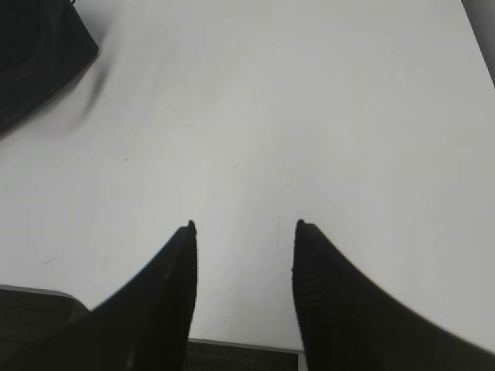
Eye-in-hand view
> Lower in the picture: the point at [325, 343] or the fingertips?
The point at [325, 343].
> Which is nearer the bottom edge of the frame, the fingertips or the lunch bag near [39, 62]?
The fingertips.
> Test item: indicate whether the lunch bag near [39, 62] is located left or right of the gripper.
Left.
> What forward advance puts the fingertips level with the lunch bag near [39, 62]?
28.8 centimeters.
